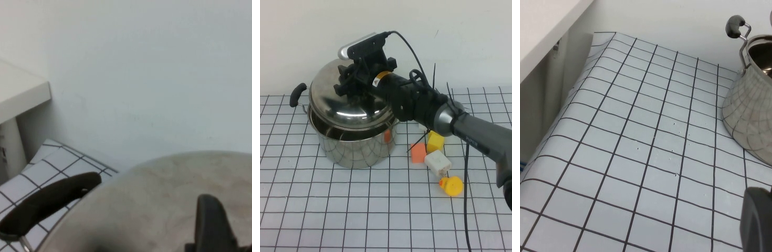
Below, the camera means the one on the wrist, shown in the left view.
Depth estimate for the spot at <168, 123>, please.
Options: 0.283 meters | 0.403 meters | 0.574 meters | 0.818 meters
0.403 meters
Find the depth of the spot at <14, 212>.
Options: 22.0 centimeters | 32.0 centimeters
22.0 centimeters
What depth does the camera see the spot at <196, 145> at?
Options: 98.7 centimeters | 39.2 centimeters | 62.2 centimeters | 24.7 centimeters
39.2 centimeters
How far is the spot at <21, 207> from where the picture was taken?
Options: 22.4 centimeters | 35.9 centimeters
22.4 centimeters
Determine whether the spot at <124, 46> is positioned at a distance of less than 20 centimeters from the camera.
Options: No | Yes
No
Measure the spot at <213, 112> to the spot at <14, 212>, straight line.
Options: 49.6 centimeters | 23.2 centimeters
23.2 centimeters
